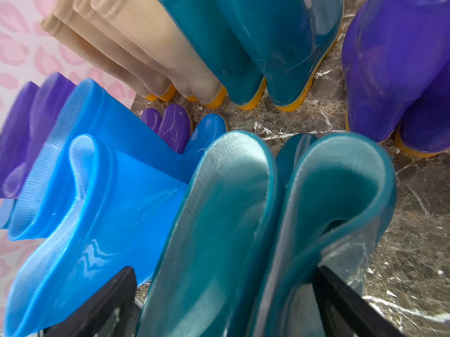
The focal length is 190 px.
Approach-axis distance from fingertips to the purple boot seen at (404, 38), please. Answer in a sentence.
The gripper's remaining advance to be level with the purple boot seen at (404, 38) is 6.6 centimetres.
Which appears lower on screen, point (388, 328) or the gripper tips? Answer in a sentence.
Point (388, 328) is lower in the picture.
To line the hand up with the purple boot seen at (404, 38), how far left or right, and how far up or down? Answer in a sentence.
To point right at the purple boot seen at (404, 38), I need to shift 10.3 centimetres to the right and 10.3 centimetres up.
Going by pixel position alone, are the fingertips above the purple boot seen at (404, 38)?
No.
